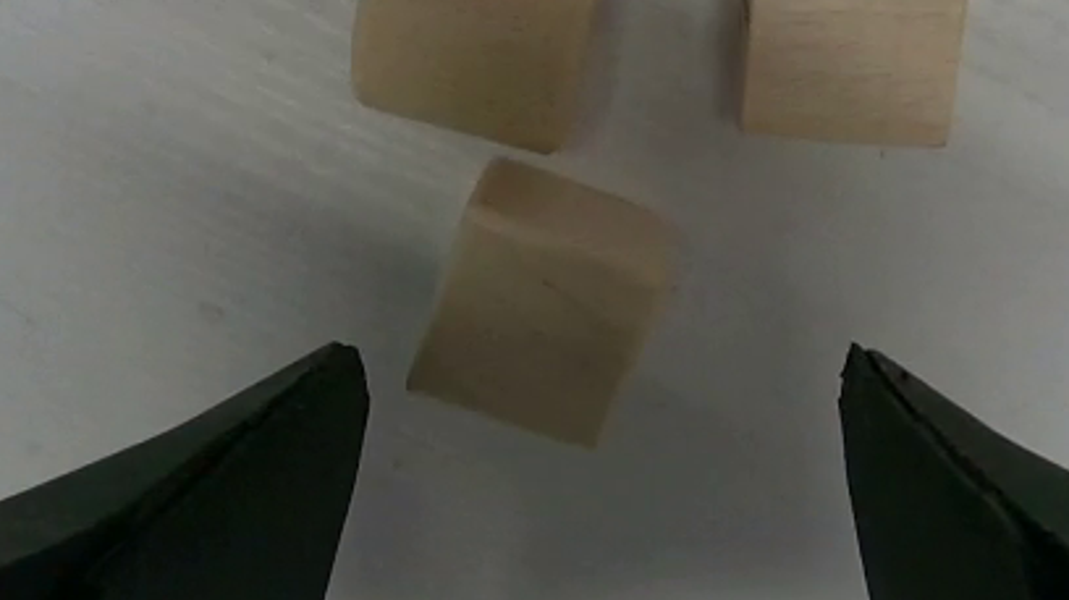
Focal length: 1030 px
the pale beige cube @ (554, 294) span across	2.9 cm
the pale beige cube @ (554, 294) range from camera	14.0 cm
